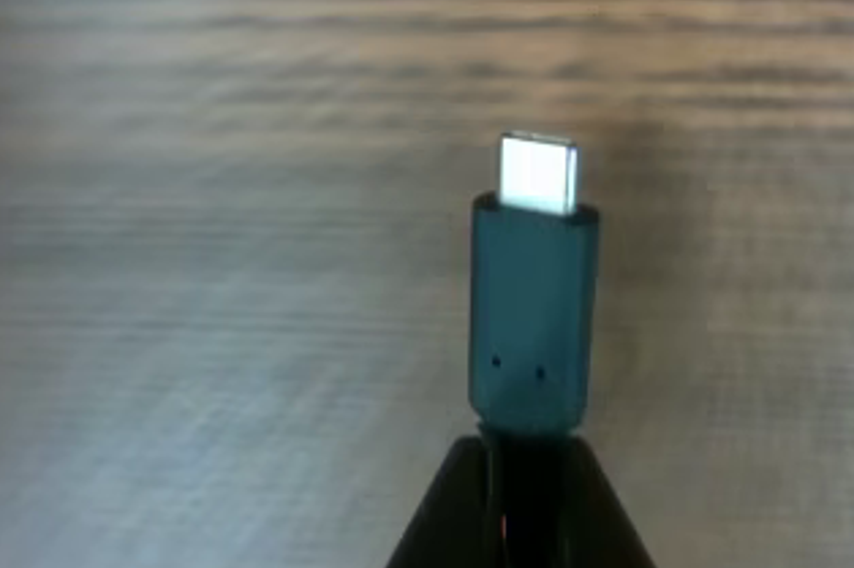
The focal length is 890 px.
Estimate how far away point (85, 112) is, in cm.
10.1
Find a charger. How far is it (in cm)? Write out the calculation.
Location: (534, 316)
Edge pixels: (530, 436), (537, 137)
Size in pixels = √((537 - 530)² + (436 - 137)²) = 299 px
Real size ≈ 3.2 cm
Depth = focal length · real size / size in pixels = 890 · 3.2 / 299 = 9.5 cm
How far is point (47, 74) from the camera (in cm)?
10.0
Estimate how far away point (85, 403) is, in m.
0.111
